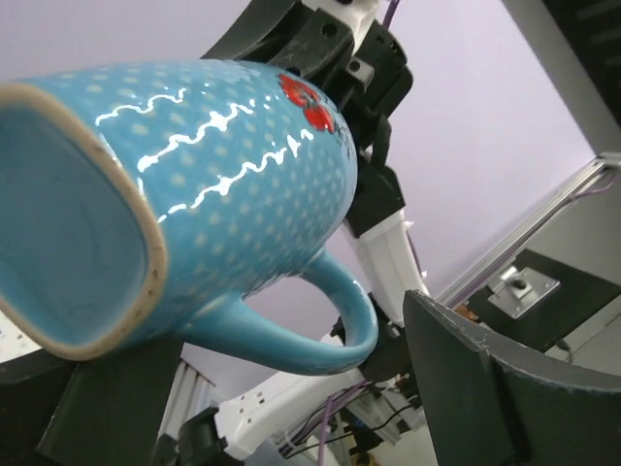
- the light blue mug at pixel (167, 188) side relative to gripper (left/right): left
